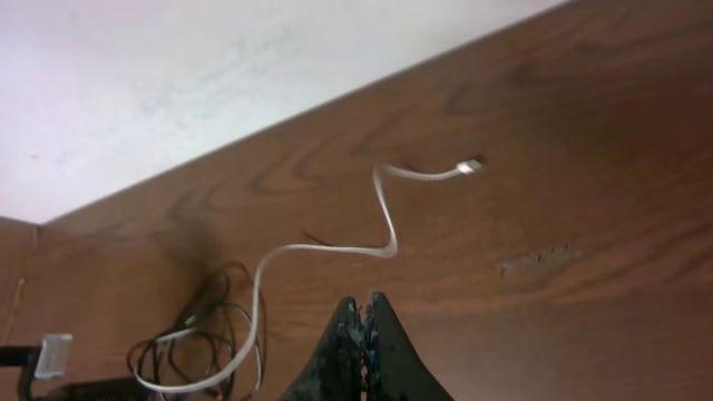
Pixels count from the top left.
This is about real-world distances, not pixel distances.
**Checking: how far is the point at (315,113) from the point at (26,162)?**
553 mm

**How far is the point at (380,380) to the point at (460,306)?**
363 mm

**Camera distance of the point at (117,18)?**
412 mm

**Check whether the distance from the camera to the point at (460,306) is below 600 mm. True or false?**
True

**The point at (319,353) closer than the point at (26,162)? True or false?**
True

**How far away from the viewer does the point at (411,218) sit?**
456 mm

